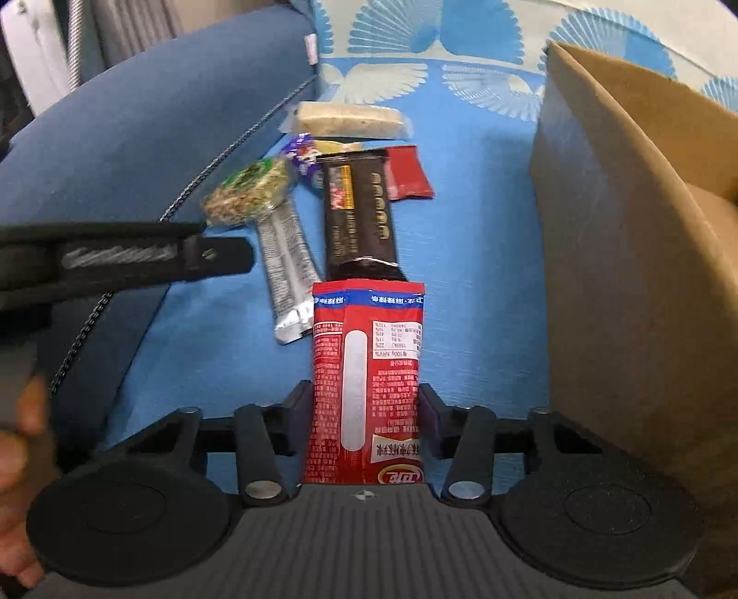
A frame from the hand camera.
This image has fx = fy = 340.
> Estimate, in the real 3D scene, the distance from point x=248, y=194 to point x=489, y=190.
7.9 inches
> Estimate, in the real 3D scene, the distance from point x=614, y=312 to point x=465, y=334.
3.8 inches
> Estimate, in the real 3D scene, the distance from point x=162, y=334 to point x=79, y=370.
2.8 inches
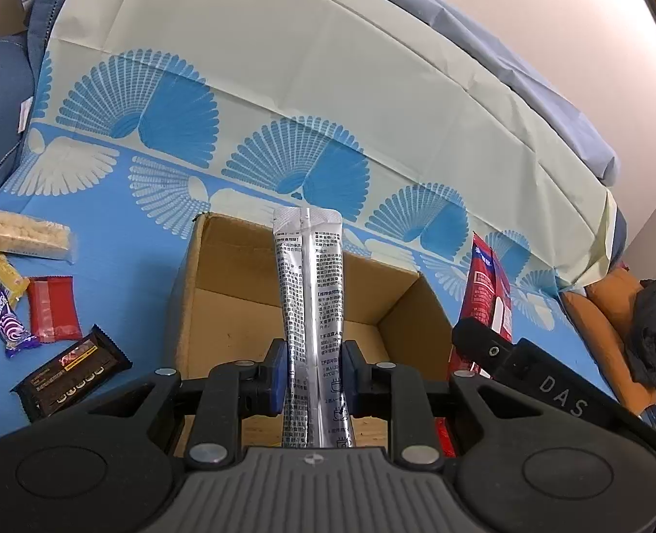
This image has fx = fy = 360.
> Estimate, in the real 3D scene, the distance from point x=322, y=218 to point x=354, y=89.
18.3 inches
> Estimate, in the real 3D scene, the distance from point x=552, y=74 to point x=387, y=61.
23.0 inches
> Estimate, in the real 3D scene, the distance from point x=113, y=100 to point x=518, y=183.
34.4 inches
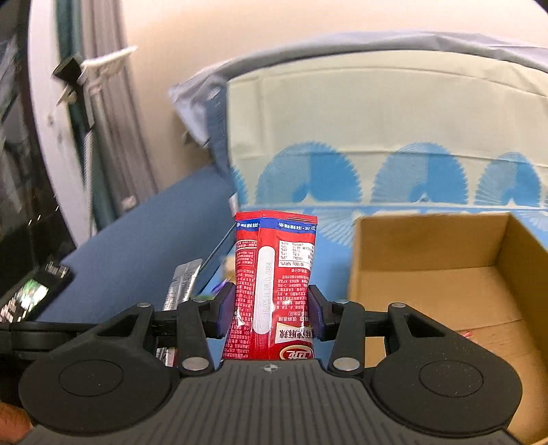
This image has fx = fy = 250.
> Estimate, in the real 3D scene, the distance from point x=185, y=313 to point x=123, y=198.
33.9 inches
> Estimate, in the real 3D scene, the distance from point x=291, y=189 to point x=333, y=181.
4.3 inches
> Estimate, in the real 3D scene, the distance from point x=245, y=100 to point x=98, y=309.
23.5 inches
